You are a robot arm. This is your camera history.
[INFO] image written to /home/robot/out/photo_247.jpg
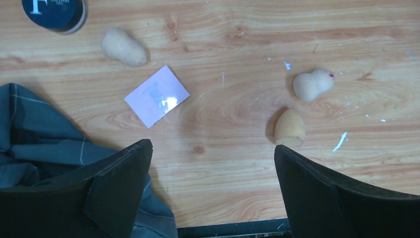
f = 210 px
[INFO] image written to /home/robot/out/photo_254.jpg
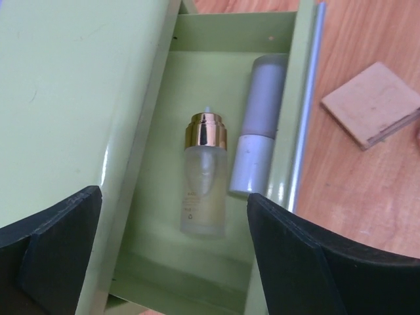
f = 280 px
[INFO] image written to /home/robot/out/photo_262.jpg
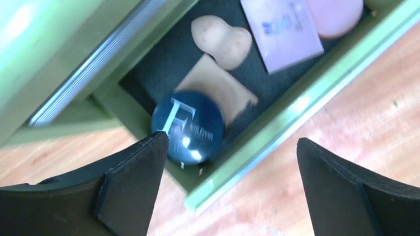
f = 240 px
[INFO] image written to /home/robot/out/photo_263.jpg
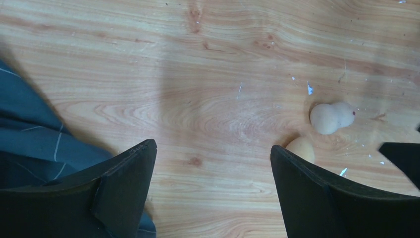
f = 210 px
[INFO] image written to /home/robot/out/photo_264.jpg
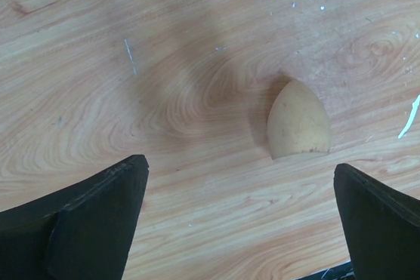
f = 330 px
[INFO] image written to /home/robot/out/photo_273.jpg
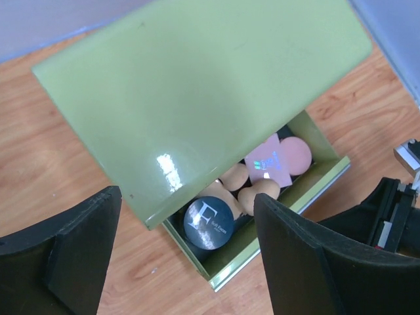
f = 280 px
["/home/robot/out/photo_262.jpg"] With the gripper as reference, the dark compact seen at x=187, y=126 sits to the left.
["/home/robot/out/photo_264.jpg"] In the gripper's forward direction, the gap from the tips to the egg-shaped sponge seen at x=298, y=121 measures 4.2cm.
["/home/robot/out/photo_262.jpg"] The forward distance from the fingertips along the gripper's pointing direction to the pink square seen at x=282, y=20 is 11.1cm.
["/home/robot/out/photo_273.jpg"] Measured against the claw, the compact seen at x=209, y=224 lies right.
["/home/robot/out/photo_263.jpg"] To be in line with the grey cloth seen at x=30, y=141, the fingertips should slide 18.1cm left.
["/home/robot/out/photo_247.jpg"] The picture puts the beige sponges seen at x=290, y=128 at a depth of 27.2cm.
